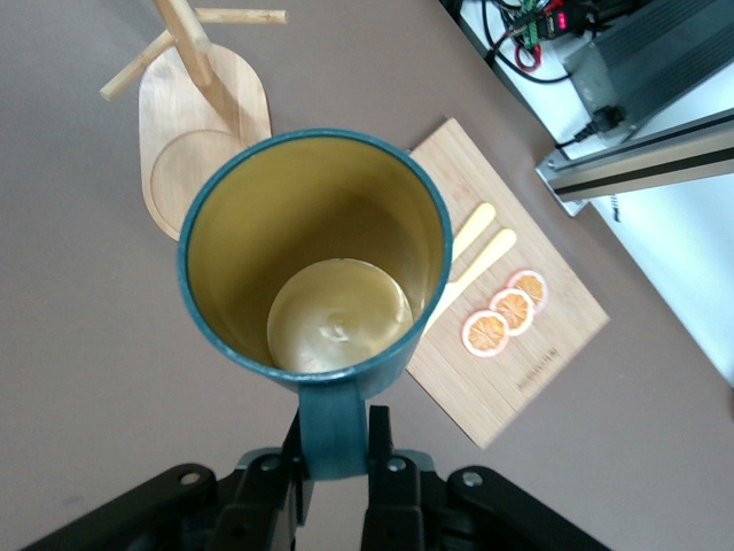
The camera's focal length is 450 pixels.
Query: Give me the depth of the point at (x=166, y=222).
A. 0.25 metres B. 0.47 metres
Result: B.
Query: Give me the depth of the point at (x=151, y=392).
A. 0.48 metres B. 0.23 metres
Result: A.
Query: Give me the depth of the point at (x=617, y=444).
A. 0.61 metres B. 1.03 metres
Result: A.
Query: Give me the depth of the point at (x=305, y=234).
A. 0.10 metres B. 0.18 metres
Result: B.
